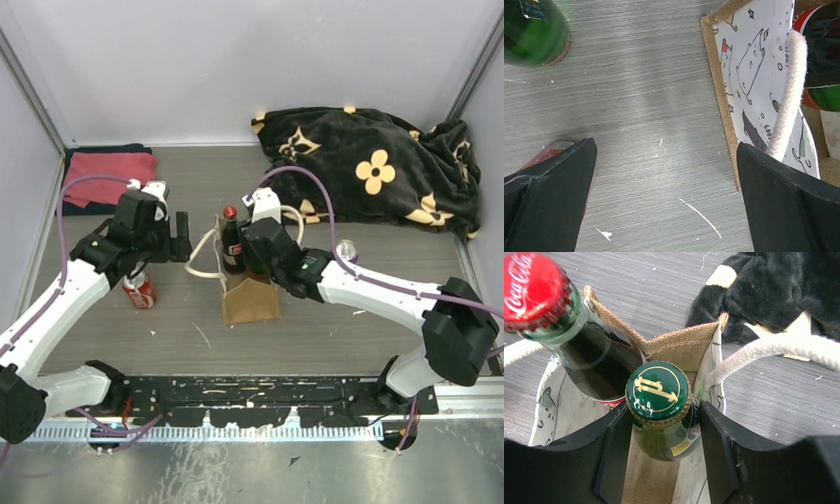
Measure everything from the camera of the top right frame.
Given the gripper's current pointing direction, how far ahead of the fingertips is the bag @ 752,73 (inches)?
3.6 in
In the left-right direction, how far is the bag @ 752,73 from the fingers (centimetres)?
7.3 cm to the right
